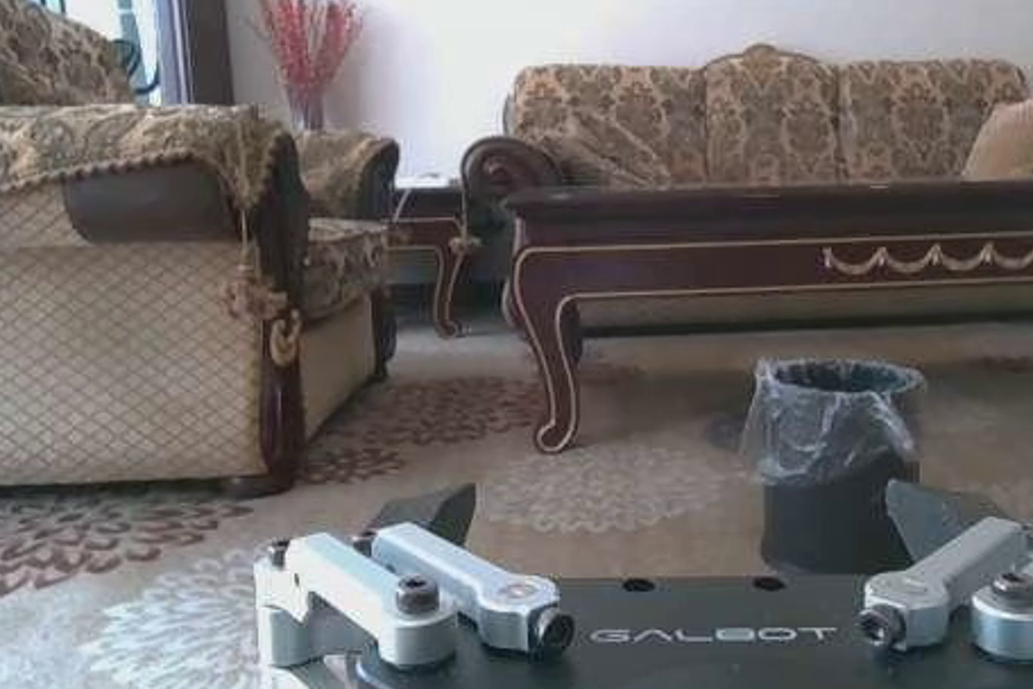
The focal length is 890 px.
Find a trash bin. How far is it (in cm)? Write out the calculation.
Pixel: (832, 424)
Edges: (745, 459), (919, 472)
Size in the image = √((919 − 745)² + (472 − 459)²) = 174 px
Real size ≈ 23.2 cm
Distance from the camera = focal length × real size ÷ size in the image = 890 × 23.2 ÷ 174 = 118.7 cm
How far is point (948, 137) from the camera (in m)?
3.43
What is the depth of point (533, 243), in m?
1.66
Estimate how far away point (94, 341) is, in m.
1.45
